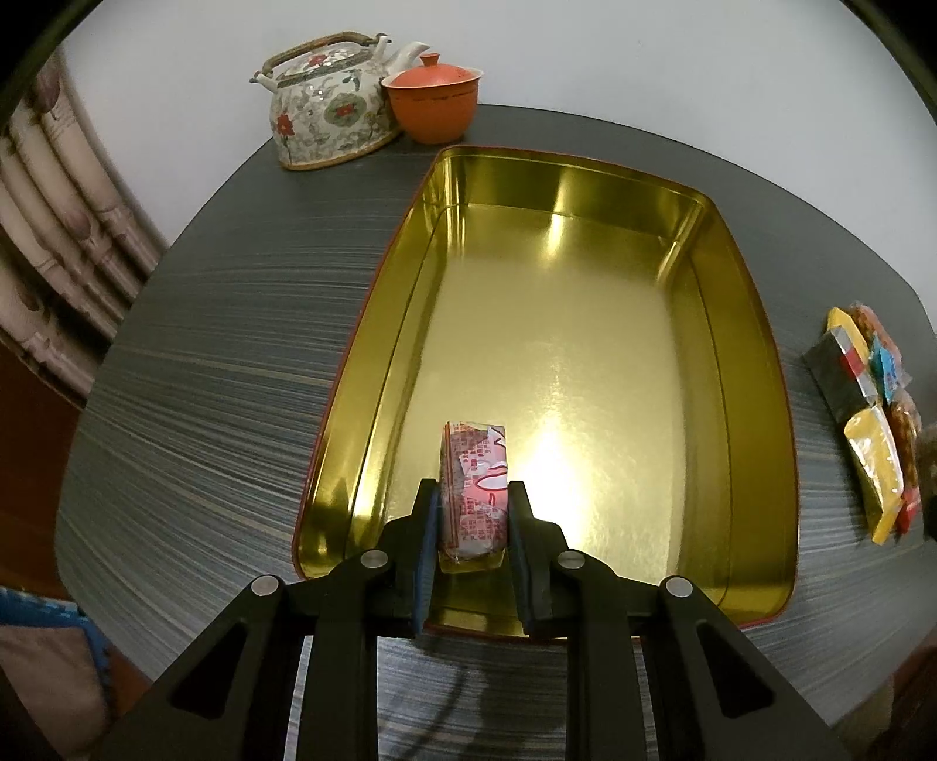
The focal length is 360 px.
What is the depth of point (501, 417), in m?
0.159
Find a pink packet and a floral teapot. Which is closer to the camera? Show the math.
Pink packet: pixel (473, 460), depth ≈ 11.5 cm
Floral teapot: pixel (329, 109), depth ≈ 21.7 cm
Comparison: 11.5 < 21.7
Closer: pink packet
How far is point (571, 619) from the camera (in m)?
0.065
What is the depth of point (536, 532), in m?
0.089
